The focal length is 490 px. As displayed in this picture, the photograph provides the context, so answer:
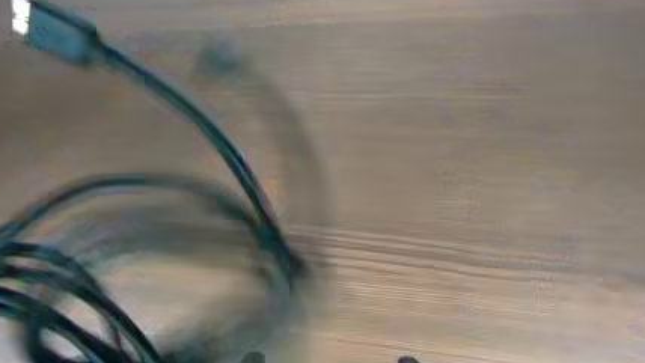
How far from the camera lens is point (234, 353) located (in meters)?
0.471

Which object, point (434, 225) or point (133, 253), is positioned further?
point (133, 253)

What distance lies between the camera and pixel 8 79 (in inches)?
25.94

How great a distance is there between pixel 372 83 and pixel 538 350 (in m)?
0.304

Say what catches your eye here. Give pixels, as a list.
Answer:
- cables (45, 300)
- USB plug (38, 18)

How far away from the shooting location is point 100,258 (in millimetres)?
540

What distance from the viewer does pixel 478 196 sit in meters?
0.460

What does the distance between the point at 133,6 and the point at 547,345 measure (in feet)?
2.020

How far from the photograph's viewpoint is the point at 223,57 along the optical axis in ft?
1.912

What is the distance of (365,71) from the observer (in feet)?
1.742

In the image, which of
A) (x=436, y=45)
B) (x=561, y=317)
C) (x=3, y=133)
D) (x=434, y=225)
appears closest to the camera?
(x=561, y=317)

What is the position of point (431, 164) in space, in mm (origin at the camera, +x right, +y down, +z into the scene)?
(108, -16, 480)

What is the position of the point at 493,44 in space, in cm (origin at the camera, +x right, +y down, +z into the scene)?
(17.7, -14.1, 50.4)

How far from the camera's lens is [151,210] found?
21.36 inches

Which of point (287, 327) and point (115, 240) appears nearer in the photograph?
point (287, 327)

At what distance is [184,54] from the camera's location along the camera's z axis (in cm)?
59.8

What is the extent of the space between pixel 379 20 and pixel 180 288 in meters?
0.360

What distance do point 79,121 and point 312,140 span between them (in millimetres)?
302
